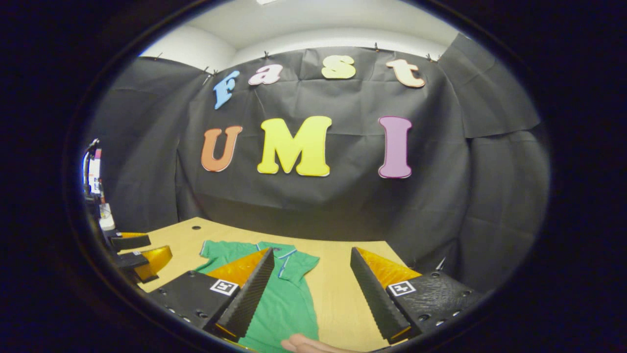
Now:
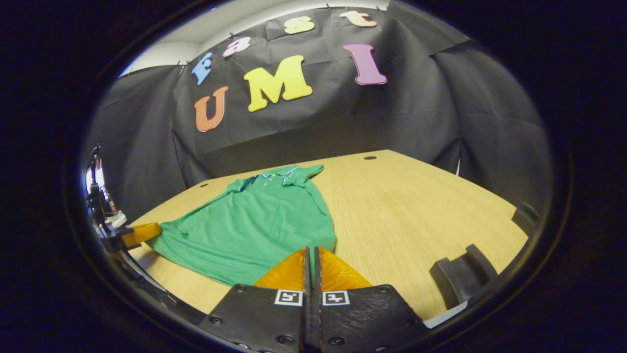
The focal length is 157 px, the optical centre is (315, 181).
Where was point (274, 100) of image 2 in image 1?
[286, 169]
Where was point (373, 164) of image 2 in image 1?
hidden
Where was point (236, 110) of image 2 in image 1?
[245, 163]
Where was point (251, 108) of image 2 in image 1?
[260, 168]
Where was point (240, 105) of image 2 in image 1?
[250, 158]
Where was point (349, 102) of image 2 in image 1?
[363, 197]
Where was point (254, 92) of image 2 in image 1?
[268, 150]
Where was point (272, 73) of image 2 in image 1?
[292, 133]
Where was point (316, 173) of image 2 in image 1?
[311, 269]
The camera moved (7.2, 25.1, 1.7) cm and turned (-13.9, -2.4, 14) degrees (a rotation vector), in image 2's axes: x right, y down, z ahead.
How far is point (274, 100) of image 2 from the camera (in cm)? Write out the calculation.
Match in image 1: (286, 169)
Lens distortion: too large to triangulate
Depth ≈ 65.6 cm
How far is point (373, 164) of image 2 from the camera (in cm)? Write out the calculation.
Match in image 1: hidden, so can't triangulate
Depth ≈ 52.4 cm
